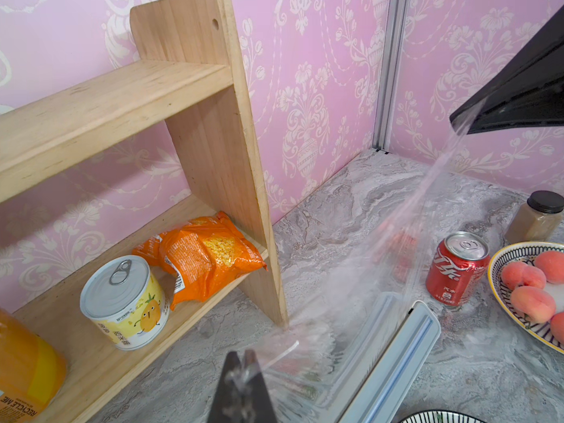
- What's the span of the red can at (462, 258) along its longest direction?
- 11.7 centimeters.
